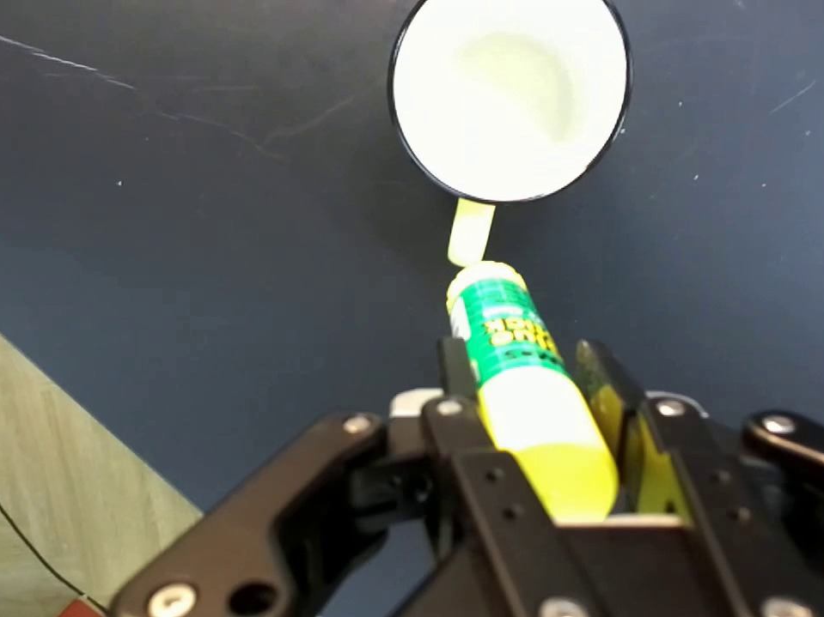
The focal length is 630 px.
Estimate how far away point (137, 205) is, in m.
0.367
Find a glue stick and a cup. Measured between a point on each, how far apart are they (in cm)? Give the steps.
Glue stick: at (534, 408), depth ~ 13.7 cm
Cup: at (510, 67), depth ~ 24.8 cm
Difference across the image ~ 11.8 cm
Depth difference = 24.8 - 13.7 = 11.1 cm
Distance = sqrt(difference across the image**2 + depth difference**2) = sqrt(11.8**2 + 11.1**2) = 16.2 cm
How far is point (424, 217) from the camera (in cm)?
35.0
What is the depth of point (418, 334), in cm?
36.5
